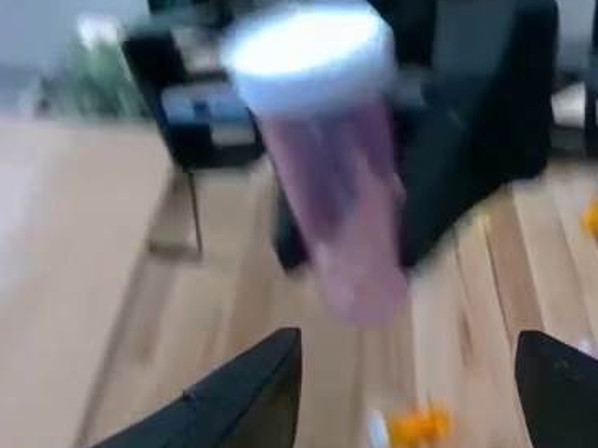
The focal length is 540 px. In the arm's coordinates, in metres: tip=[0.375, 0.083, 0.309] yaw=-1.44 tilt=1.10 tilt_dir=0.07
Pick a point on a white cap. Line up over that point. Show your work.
White cap: pixel (331, 68)
Going straight down, the gripper lands: below the image
Error right in the image ≈ -0.023 m
Error up in the image ≈ 0.034 m
Image right, in the arm's axes = (cos(yaw), sin(yaw)) = (cos(-1.44), sin(-1.44)) = (0.130, -0.991)
Image up, in the arm's axes = (-sin(yaw), cos(yaw)) = (0.991, 0.130)
Move = error right × image right + error up × image up = -0.023 × (0.130, -0.991) + 0.034 × (0.991, 0.130) = (0.031, 0.027) m
Target = tip + move = (0.375, 0.083) + (0.031, 0.027) = (0.406, 0.110) m
Distance to move = √(0.031² + 0.027²) = 0.041 m
Lined up before moving (within 0.02 m)? 0.041 ≥ 0.02, so no
